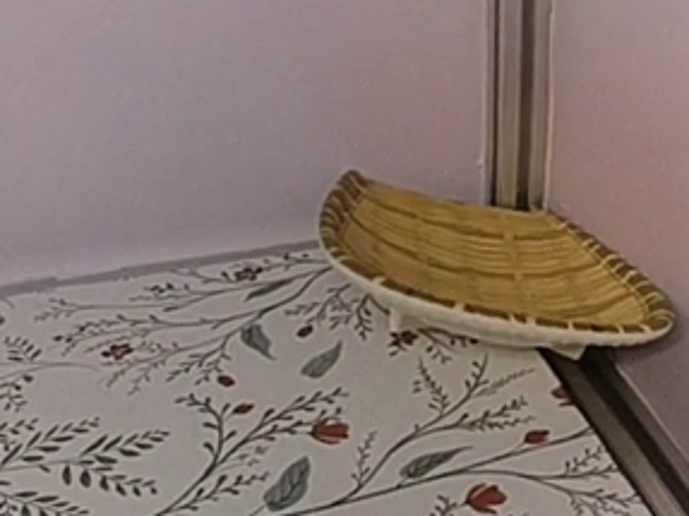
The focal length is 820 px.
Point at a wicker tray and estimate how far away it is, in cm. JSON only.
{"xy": [498, 274], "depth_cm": 43.8}
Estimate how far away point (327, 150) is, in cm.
49.6
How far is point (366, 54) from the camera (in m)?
0.472
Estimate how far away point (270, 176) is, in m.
0.496
